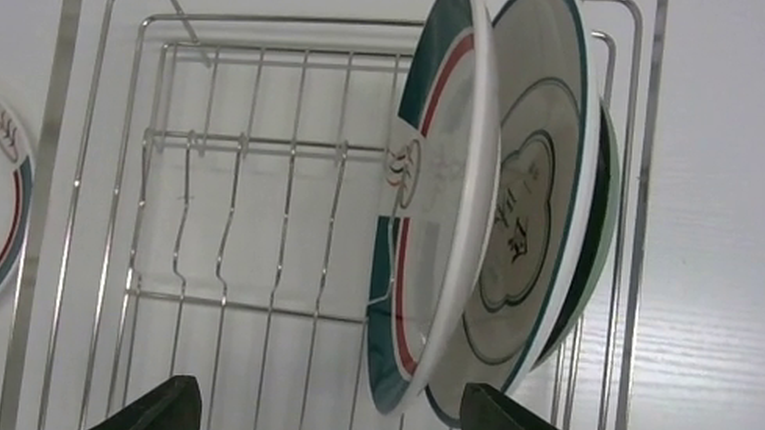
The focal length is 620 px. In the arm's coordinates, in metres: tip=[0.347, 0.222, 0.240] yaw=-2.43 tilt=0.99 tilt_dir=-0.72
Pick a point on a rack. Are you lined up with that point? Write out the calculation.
Rack: pixel (226, 77)
Going straight down, the gripper lands at: (408, 387)
Gap right in the picture ≈ -0.122 m
Gap up in the picture ≈ 0.216 m
Picture right, in the arm's axes = (cos(yaw), sin(yaw)) = (cos(-2.43), sin(-2.43)) = (-0.757, -0.653)
Picture up, in the arm's axes = (-sin(yaw), cos(yaw)) = (0.653, -0.757)
Move = gap right × picture right + gap up × picture up = -0.122 × (-0.757, -0.653) + 0.216 × (0.653, -0.757) = (0.233, -0.084) m
New position = tip + move = (0.347, 0.222) + (0.233, -0.084) = (0.580, 0.138) m
Distance to move = √(0.233² + (-0.084)²) = 0.248 m
Lined up (within 0.02 m)? 0.248 ≥ 0.02, so no
